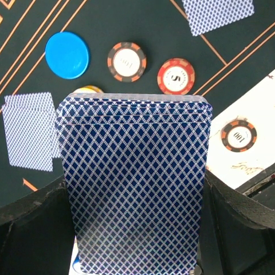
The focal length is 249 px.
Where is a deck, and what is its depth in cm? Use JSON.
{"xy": [135, 166], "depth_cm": 10.8}
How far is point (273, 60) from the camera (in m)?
0.261
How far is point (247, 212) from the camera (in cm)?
8.0
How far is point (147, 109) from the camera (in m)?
0.100
